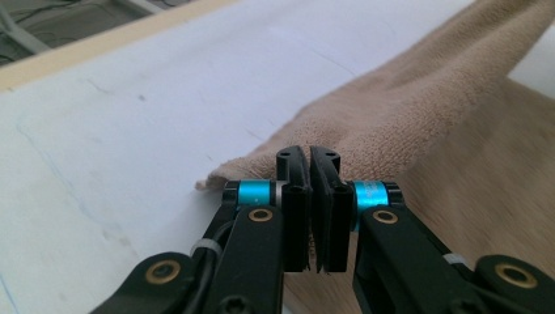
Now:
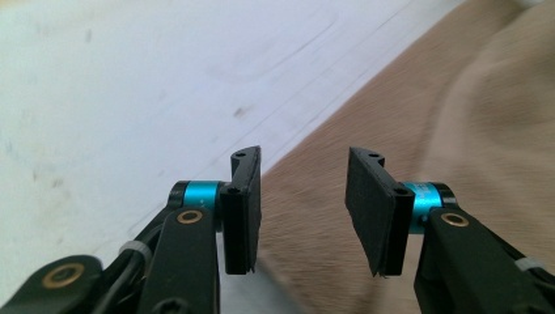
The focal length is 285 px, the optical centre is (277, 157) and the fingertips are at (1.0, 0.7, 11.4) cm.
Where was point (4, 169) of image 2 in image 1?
[79, 227]
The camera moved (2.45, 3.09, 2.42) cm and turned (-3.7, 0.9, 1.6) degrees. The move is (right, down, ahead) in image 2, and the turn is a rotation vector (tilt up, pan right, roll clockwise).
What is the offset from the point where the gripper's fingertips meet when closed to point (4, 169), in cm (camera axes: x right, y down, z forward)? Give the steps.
Match in image 1: (79, 227)
Lens distortion: small
With the camera's turn undone = (79, 227) rotated by (3.7, -0.9, -1.6) degrees = (77, 214)
Parallax in x = 77 - 4 = 73 px
Pixels from centre = 77 - 277 = -200 px
Depth = (focal length * move right - pixels from centre * move ahead) / parallax = (285 * 2.45 - (-200) * 2.42) / 73 = (698.25 - (-484)) / 73 = 1182.25 / 73 = 16.2 cm
Right of the camera ~ -15.7 cm
Down from the camera ~ 0.7 cm
Offset = (right, down, depth) - fingertips = (-15.7, 0.7, 16.2) - (1.0, 0.7, 11.4) = (-16.7, 0.0, 4.8) cm
Is that point where the fingertips would close? no
